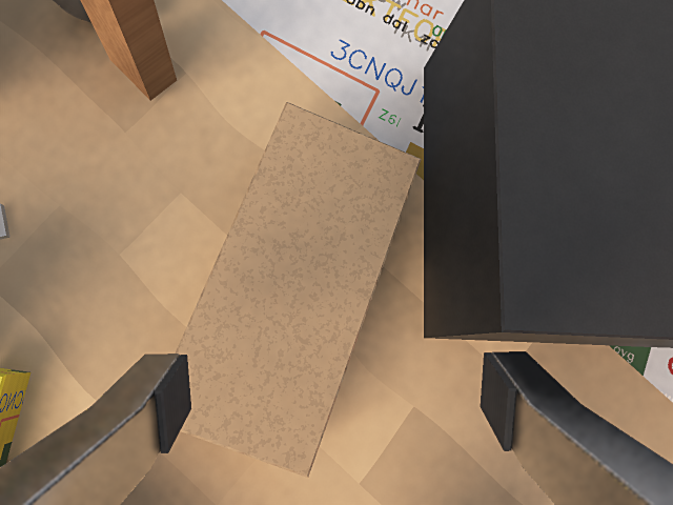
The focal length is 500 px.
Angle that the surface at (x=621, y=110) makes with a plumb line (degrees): 90°
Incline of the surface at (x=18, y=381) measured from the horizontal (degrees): 90°
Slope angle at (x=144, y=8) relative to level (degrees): 90°
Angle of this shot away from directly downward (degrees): 14°
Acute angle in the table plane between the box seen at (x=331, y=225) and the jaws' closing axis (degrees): 69°
